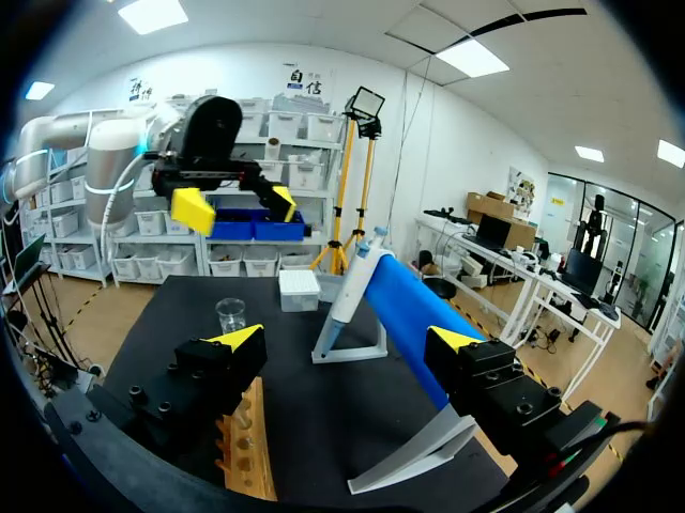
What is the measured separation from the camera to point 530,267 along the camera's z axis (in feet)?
4.001

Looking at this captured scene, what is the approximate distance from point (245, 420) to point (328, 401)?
17.8 centimetres

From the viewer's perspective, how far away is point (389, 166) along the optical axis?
246.6 centimetres

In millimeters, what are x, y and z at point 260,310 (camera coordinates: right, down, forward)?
(-236, 163, 568)

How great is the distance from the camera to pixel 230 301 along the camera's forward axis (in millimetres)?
452

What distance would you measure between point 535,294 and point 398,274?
1.561 meters

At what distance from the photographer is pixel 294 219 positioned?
2085 millimetres

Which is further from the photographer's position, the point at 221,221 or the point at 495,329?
the point at 495,329

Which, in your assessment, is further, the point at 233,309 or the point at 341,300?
the point at 233,309

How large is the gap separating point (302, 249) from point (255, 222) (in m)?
0.722

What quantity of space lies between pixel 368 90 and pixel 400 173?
1309mm

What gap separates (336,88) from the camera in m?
1.981

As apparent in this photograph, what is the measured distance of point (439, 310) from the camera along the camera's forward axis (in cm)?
18.4

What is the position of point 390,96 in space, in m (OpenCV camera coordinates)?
(0.502, -1.807, 2.173)

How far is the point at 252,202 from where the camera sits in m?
2.184

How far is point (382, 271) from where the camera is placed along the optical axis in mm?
289

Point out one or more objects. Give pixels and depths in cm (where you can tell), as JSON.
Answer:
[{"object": "blue-topped stand", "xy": [407, 315], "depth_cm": 21.9}, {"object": "pipette", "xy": [348, 291], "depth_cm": 30.3}, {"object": "white tip box", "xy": [298, 289], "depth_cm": 58.1}, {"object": "glass beaker", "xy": [230, 313]}]

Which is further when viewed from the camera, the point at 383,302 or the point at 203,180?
the point at 383,302
